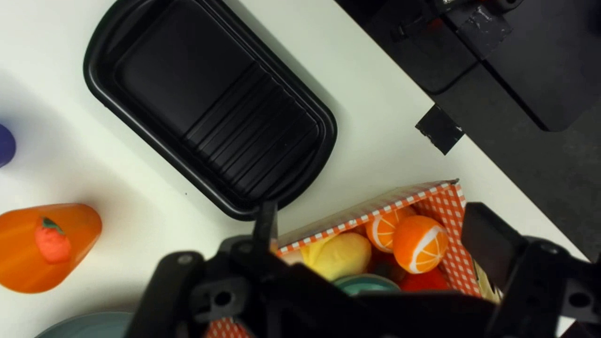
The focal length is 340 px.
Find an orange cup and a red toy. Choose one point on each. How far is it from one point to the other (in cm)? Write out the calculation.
Orange cup: at (20, 249), depth ≈ 33.9 cm
Red toy: at (54, 242), depth ≈ 33.4 cm
Offset in the image plane ≈ 3.8 cm
Depth offset = 33.9 - 33.4 = 0.5 cm
Distance = √(offset in the image plane² + depth offset²) = √(3.8² + 0.5²) = 3.8 cm
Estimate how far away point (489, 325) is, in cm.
7.5
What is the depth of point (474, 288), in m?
0.34
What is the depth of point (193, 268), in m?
0.10
